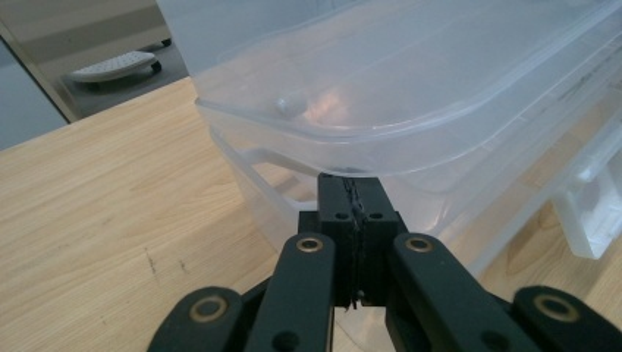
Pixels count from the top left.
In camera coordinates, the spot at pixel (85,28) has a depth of 110.1 cm.
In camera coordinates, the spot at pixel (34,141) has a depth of 38.9 cm.
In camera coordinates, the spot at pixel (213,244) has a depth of 26.7 cm.
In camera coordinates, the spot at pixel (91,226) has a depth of 29.1 cm.
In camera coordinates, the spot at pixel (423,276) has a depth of 6.2 cm.
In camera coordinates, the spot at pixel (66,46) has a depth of 109.3 cm.
